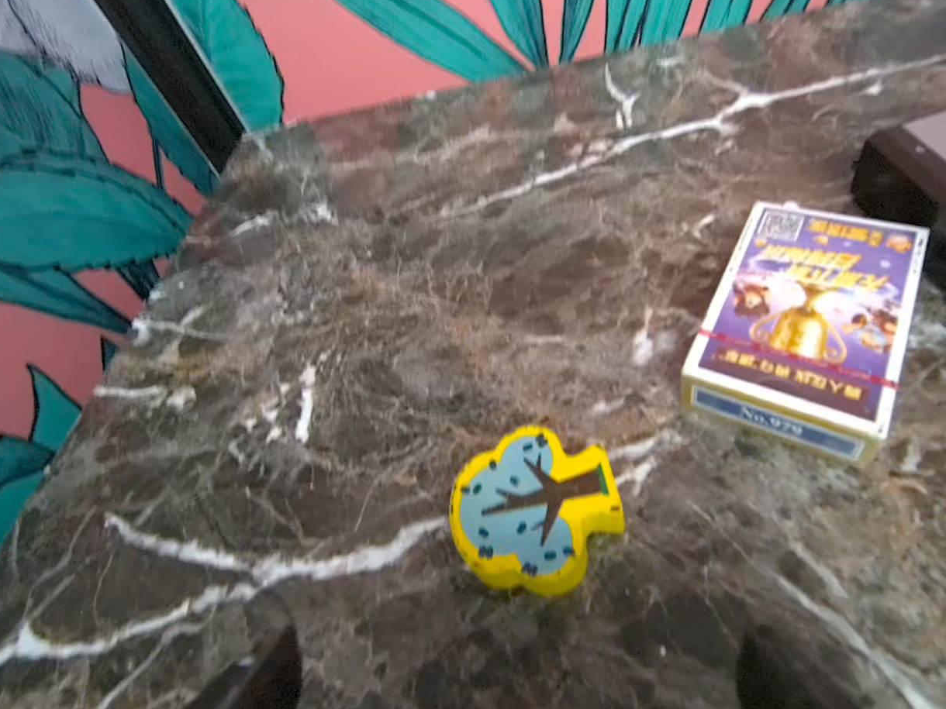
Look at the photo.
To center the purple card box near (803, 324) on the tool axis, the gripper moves 100 millimeters to the right and 16 millimeters up.
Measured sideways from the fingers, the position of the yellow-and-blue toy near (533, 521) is 7 millimeters to the right.
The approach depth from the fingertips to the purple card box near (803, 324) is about 101 millimeters.
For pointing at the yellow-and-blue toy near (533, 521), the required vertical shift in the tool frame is down.
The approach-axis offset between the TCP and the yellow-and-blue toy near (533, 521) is 61 millimeters.
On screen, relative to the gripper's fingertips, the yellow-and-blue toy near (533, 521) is higher.
